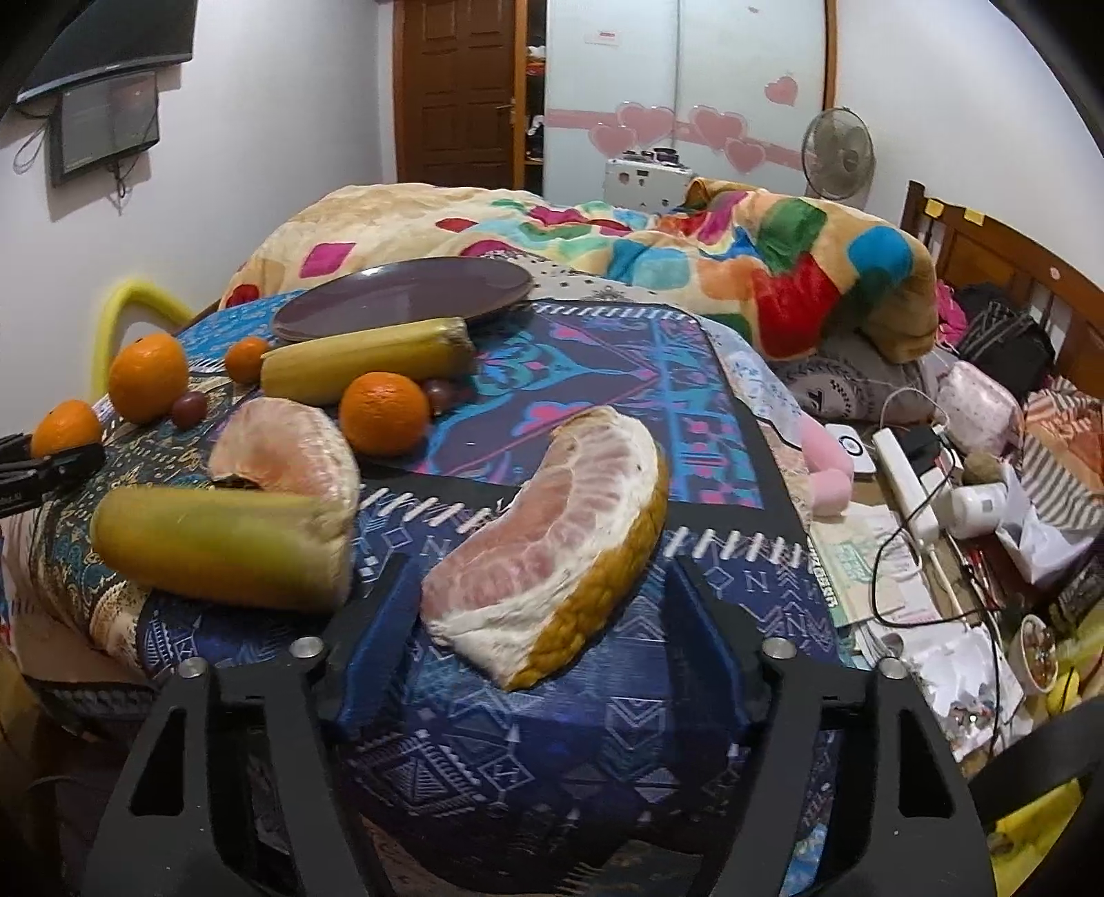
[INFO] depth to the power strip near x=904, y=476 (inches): 15.1
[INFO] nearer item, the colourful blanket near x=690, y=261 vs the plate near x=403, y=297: plate
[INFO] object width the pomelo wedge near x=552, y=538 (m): 0.044
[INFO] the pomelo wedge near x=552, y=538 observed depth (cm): 11.3
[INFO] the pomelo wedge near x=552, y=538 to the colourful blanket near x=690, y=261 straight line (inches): 22.4
